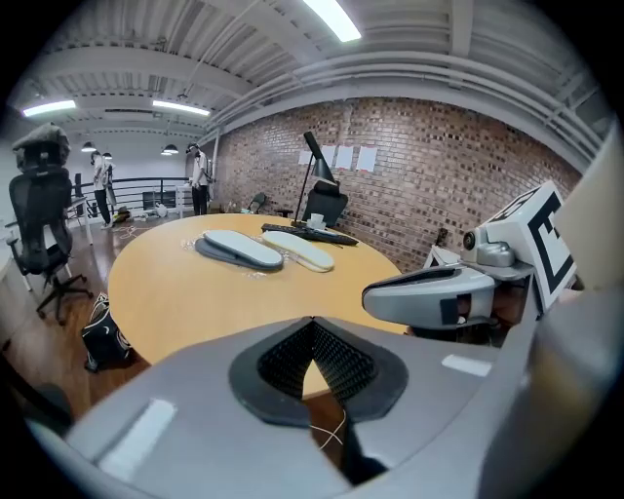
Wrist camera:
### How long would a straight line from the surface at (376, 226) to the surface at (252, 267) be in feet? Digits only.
5.4

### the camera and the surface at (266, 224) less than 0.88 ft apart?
no

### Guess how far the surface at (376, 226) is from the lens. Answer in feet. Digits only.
5.5

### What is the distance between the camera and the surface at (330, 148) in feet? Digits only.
5.8

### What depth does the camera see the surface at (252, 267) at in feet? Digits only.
1.1

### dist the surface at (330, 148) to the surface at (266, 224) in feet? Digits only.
5.7

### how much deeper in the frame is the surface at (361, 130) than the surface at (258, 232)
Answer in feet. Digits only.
2.9

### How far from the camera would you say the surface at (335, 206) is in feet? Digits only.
5.0

